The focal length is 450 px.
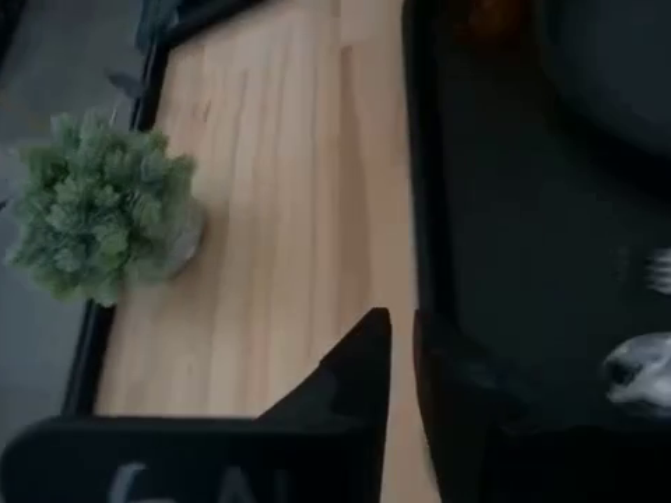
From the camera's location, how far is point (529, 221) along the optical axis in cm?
27.7

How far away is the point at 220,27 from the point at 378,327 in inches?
21.81

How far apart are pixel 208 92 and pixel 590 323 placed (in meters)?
0.443

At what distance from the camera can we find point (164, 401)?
1.234 feet

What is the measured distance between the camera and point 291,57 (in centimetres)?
45.9

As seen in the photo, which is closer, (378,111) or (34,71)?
(378,111)

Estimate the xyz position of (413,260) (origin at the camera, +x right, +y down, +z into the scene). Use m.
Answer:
(0.054, 0.006, 0.310)

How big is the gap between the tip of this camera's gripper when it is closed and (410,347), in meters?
0.189

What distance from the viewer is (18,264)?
333mm

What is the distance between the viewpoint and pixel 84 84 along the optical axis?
278.9 cm

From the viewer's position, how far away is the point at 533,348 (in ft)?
0.820

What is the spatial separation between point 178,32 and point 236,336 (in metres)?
0.419

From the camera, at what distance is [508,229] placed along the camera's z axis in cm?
28.1

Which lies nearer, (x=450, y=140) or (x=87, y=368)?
(x=450, y=140)

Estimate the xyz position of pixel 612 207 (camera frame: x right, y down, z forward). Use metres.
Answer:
(0.164, -0.026, 0.255)

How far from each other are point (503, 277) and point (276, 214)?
0.200 metres

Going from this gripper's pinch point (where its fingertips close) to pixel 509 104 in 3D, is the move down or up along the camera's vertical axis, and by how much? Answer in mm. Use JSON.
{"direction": "up", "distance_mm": 125}

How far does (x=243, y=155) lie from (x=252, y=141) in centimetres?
1.6

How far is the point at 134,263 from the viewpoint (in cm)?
33.6

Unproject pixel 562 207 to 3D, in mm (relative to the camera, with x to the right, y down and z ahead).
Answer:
(140, -27, 269)

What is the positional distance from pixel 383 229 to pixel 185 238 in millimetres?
173

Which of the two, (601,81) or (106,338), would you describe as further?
(106,338)

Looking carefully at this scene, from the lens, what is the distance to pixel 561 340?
244 mm

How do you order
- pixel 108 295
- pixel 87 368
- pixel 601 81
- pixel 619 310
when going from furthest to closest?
pixel 87 368, pixel 108 295, pixel 601 81, pixel 619 310

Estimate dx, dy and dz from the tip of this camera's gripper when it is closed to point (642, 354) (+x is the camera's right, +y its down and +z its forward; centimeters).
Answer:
(14.1, 3.3, 11.4)

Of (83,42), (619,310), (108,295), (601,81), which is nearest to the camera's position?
(619,310)

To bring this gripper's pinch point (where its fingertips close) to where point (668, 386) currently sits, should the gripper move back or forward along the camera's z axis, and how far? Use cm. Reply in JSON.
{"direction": "forward", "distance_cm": 10.3}
